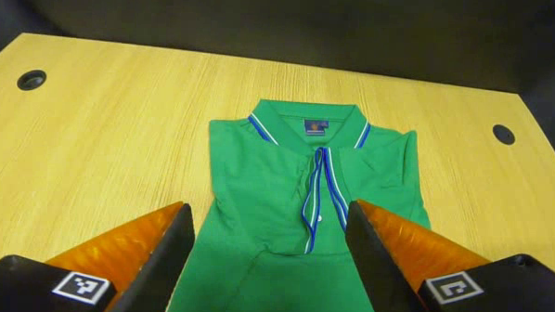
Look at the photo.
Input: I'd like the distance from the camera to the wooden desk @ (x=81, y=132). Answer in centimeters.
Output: 37.8 cm or so.
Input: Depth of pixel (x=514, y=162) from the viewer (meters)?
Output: Maybe 0.417 m.
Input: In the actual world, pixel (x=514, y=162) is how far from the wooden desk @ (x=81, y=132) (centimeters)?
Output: Just about 72.5 cm.
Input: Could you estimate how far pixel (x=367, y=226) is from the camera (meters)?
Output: The depth is 0.131 m.
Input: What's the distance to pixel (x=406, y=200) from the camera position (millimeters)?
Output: Maybe 354 mm.
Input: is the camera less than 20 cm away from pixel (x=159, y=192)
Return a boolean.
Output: False
